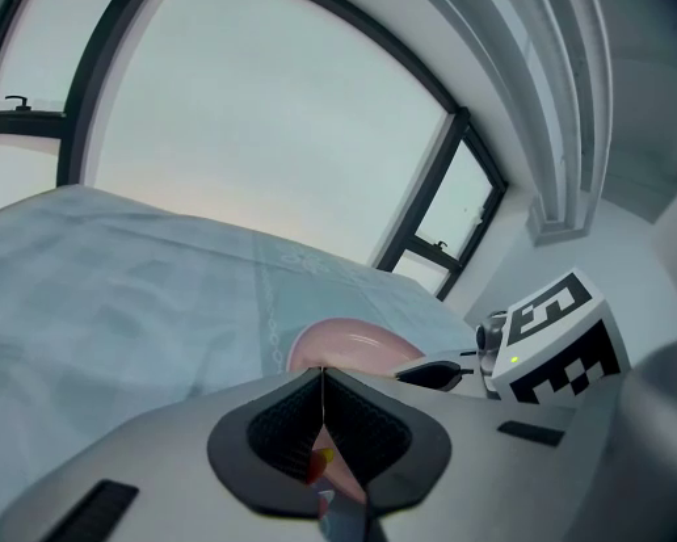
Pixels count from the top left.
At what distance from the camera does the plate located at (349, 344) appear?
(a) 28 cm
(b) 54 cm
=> (a) 28 cm
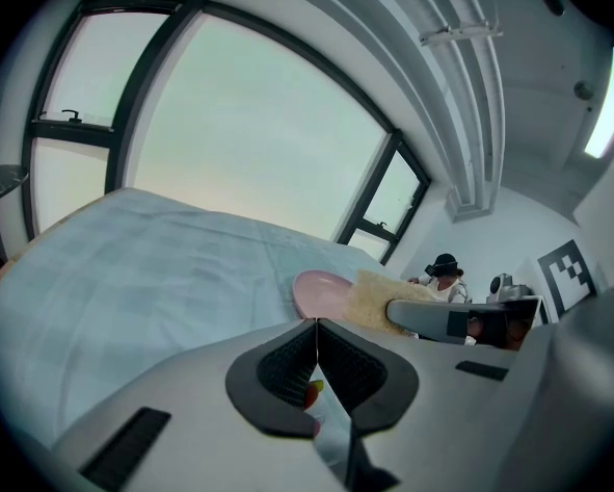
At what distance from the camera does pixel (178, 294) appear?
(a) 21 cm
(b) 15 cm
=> (a) 21 cm
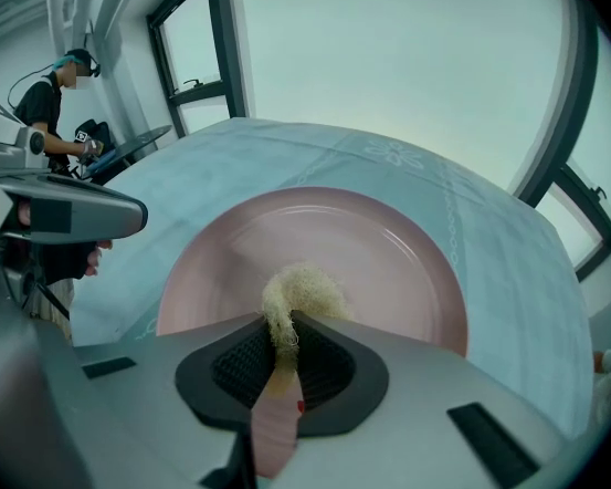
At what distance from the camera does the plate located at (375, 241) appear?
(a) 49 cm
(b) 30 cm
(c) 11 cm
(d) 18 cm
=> (d) 18 cm
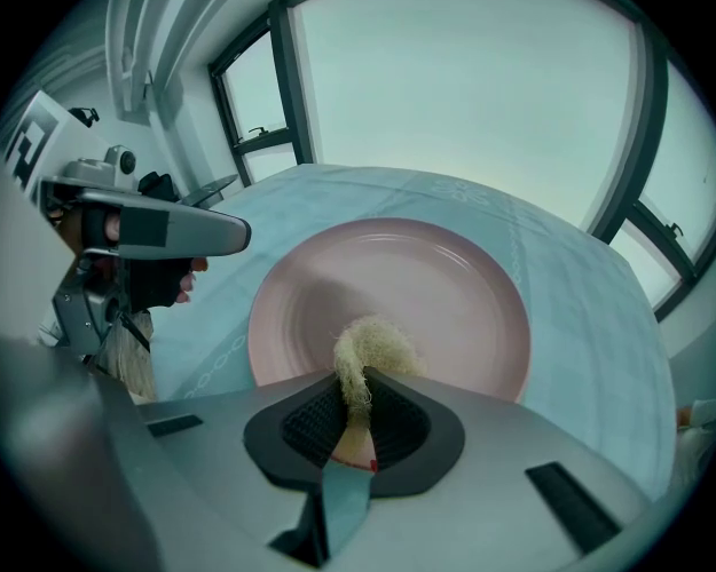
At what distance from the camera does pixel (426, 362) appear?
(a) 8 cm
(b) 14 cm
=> (b) 14 cm
